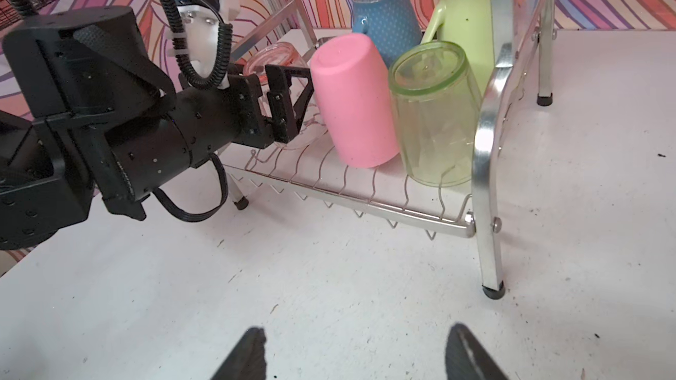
The gripper-frame vertical offset from the gripper line to the blue mug seen at (x=385, y=17) comes out to 38 millimeters up.
To land the fingertips on the pale-green mug seen at (x=460, y=24), translate the gripper 105 millimeters to the right, 39 millimeters up and 265 millimeters forward.
In the wrist camera frame, the gripper points at the pink tumbler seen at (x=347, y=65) by going up.
With respect to the fingers, the blue mug seen at (x=385, y=17) is located on the right.
The lateral shift required before the jaws line up with the pink tumbler is 1 millimeter to the right.
Along where the gripper points, the separation between its tips and the blue mug seen at (x=385, y=17) is 313 millimeters.
